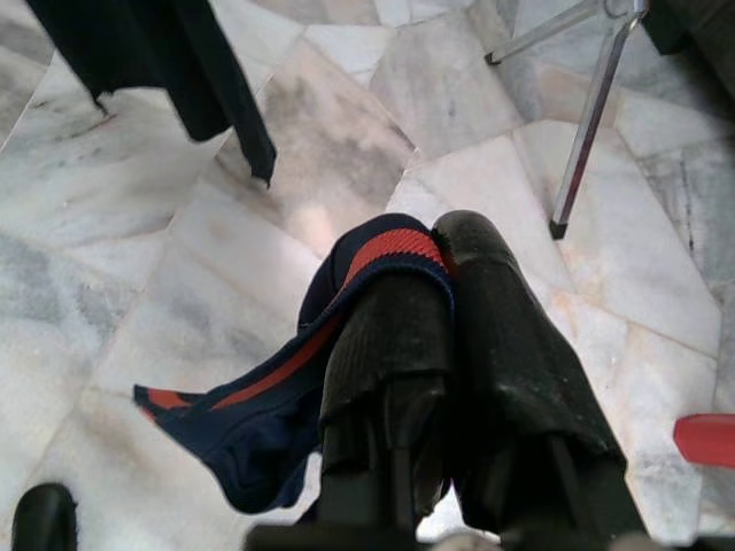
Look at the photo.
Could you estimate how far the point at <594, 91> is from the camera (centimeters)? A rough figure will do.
69
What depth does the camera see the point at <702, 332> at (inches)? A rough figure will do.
32
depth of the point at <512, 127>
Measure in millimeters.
913
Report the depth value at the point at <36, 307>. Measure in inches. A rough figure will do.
27
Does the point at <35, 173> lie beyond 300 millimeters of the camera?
Yep.
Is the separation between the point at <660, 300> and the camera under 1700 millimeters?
Yep.
